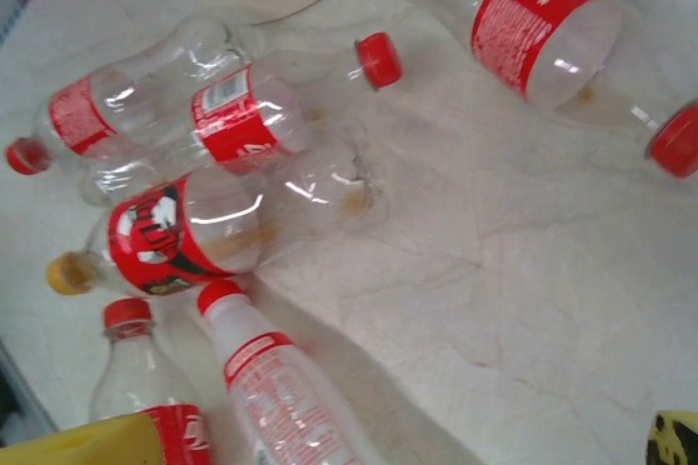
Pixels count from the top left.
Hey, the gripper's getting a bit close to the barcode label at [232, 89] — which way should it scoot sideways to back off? right
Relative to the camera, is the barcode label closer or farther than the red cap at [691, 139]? farther
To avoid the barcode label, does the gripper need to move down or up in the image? down
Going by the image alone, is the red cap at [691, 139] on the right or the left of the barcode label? right
